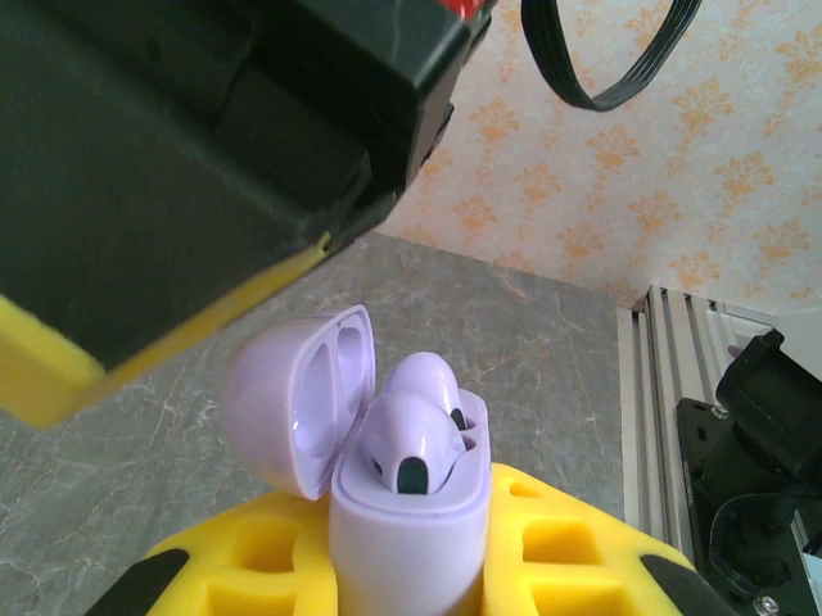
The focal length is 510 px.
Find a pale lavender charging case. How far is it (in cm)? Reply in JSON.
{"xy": [406, 552], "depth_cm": 5.5}
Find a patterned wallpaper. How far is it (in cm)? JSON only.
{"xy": [686, 189], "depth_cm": 57.7}
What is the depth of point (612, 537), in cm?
6.5
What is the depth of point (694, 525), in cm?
37.3
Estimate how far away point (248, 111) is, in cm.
6.7
